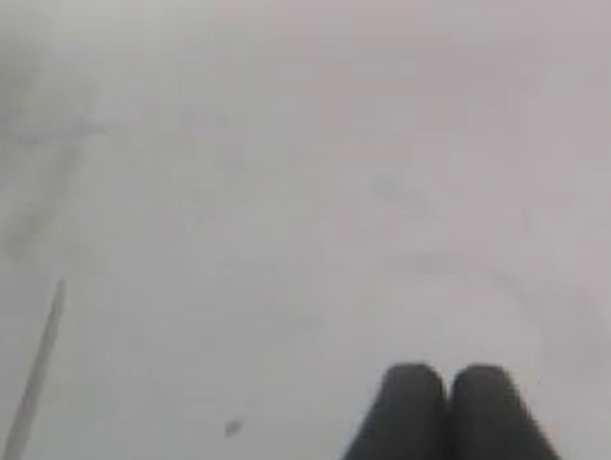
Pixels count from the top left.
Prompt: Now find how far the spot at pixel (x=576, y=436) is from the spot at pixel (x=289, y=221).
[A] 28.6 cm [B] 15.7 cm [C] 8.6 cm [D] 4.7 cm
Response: B

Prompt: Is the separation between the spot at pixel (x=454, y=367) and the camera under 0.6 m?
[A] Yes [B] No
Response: A

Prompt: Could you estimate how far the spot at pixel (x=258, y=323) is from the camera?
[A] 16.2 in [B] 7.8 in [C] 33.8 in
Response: A

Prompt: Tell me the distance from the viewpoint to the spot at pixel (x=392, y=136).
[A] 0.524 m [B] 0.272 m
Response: A

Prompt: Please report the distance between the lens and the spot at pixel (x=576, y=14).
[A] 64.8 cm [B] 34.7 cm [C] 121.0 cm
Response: A

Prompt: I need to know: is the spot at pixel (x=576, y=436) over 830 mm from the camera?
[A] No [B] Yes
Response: A

